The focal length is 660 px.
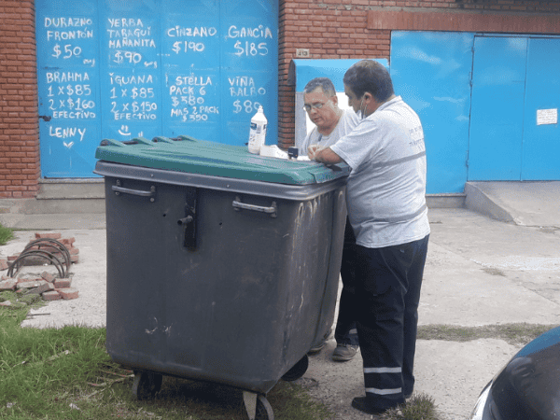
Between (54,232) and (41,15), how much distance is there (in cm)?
353

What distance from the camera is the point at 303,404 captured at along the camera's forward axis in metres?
3.39

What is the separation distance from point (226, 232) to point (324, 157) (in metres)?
0.65

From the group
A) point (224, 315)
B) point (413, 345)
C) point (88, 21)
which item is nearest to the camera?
point (224, 315)

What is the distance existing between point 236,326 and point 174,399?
2.30ft

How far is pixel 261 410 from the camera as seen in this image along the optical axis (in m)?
3.19

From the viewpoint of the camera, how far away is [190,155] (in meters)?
3.08

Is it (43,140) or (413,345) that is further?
(43,140)

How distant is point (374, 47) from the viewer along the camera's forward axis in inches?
368

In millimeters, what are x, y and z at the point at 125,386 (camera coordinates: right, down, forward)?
(-817, 937, 3522)

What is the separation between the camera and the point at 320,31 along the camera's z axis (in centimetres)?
919

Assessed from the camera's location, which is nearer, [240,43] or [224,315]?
[224,315]

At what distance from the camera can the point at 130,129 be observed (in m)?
9.29

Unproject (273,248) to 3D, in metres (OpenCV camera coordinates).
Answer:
(-0.03, 0.17, 2.92)

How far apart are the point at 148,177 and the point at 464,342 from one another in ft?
8.03

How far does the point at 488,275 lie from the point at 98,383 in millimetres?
3790

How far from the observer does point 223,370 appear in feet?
10.0

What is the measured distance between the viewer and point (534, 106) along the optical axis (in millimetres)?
9946

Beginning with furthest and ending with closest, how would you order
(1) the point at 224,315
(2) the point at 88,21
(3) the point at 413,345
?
(2) the point at 88,21
(3) the point at 413,345
(1) the point at 224,315

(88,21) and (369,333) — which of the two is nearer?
(369,333)

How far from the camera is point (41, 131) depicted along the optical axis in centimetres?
915

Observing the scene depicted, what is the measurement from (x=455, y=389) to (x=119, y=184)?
2.12m

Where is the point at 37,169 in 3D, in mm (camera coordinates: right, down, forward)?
(-3235, -543, 8933)
